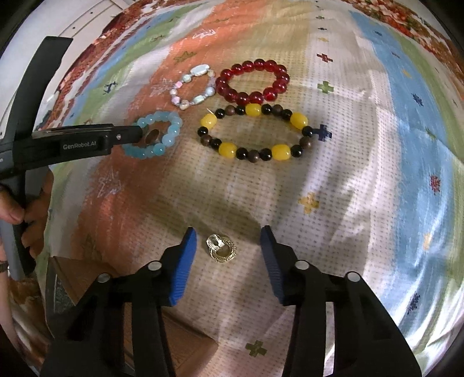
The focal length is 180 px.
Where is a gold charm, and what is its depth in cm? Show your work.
Position in the image: (221, 246)
Endpoints: (217, 234), (226, 262)
Apparent span = √((226 - 217)² + (262 - 234)²) = 29 px
Real span ≈ 2.1 cm
Distance = focal length · real span / apparent span = 180 · 2.1 / 29 = 13.0 cm
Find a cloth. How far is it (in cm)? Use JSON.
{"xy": [373, 202], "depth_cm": 10.3}
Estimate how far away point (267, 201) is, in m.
0.124
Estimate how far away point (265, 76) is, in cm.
15.5
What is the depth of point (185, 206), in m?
0.135
